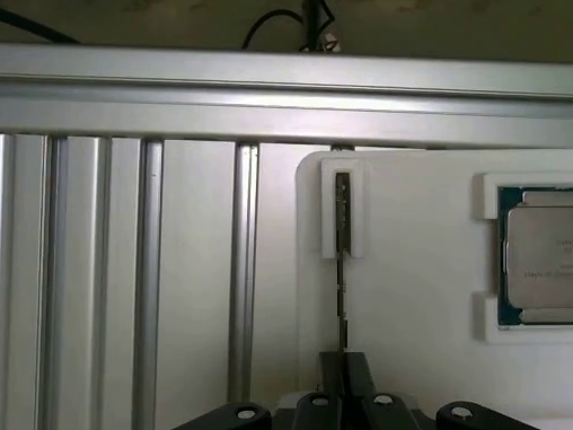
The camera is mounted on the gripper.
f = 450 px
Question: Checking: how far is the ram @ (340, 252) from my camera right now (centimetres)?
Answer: Depth: 15.4 centimetres.

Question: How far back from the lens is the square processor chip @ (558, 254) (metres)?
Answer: It's about 0.159 metres away.

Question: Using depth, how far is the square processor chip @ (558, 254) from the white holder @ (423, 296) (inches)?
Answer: Straight line: 2.1 inches.

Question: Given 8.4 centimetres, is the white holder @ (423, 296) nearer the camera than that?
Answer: Nope

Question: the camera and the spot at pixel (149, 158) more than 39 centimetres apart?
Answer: Nope

